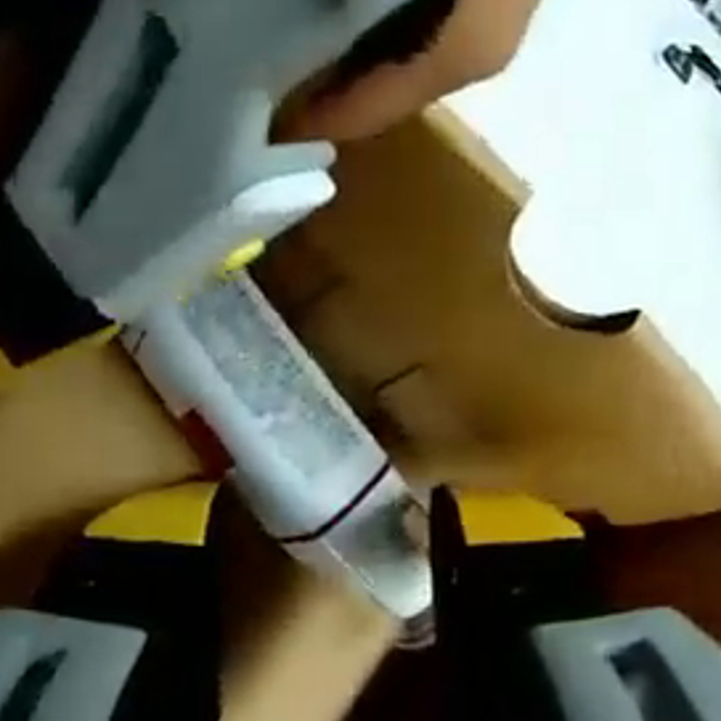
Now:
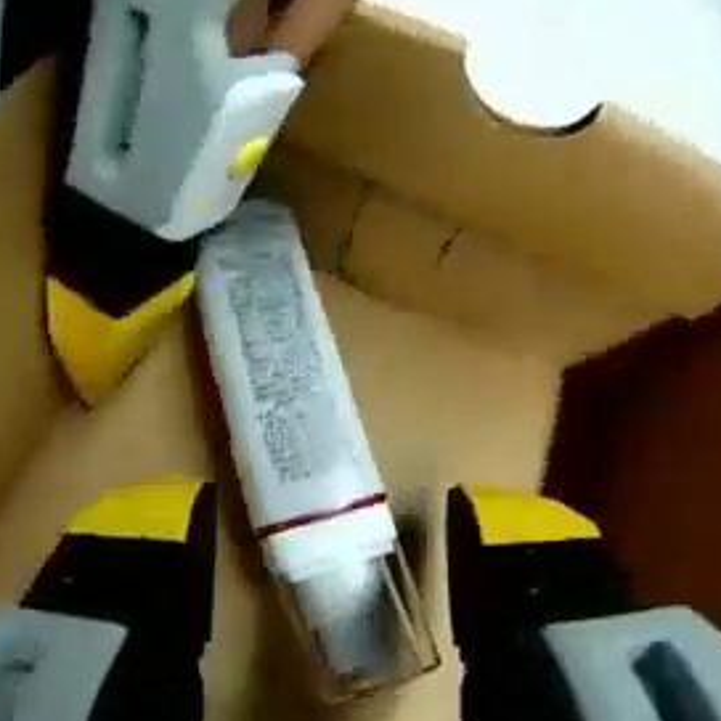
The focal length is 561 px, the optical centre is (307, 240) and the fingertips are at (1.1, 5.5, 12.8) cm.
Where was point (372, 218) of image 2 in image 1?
[327, 313]
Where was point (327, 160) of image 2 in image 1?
[303, 236]
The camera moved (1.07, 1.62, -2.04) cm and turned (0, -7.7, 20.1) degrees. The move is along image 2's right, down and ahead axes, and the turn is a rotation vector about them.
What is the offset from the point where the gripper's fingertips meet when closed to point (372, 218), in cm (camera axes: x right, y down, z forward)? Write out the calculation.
In image 1: (327, 313)
Lens distortion: small
Corrected for the turn = (327, 313) rotated by (0, 7.7, -20.1) degrees = (426, 289)
Shift in y = 289 - 218 = 71 px
Pixels from centre = 289 - 240 = 49 px
Depth = (focal length * move down - pixels from centre * move ahead) / shift = (561 * 1.62 - 49 * (-2.04)) / 71 = (908.82 - (-99.96)) / 71 = 1008.78 / 71 = 14.2 cm
Right of the camera = (x - centre x) * depth / focal length = (372 - 307) * 14.2 / 561 = 1.6 cm
Down from the camera = (y - centre y) * depth / focal length = (218 - 240) * 14.2 / 561 = -0.6 cm
From the fingertips = (right, down, depth) - fingertips = (1.6, -0.6, 14.2) - (1.1, 5.5, 12.8) = (0.5, -6.1, 1.4) cm
Would the fingertips close on that exact spot? no
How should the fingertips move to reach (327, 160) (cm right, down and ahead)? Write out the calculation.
In image 1: (303, 236)
Lens distortion: small
Corrected for the turn = (303, 236) rotated by (0, 7.7, -20.1) degrees = (376, 224)
Shift in y = 224 - 160 = 64 px
Pixels from centre = 224 - 240 = -16 px
Depth = (focal length * move down - pixels from centre * move ahead) / shift = (561 * 1.62 - (-16) * (-2.04)) / 64 = (908.82 - 32.64) / 64 = 876.18 / 64 = 13.7 cm
Right of the camera = (x - centre x) * depth / focal length = (327 - 307) * 13.7 / 561 = 0.5 cm
Down from the camera = (y - centre y) * depth / focal length = (160 - 240) * 13.7 / 561 = -2.0 cm
From the fingertips = (right, down, depth) - fingertips = (0.5, -2.0, 13.7) - (1.1, 5.5, 12.8) = (-0.6, -7.5, 0.9) cm
Would the fingertips close on that exact spot? no
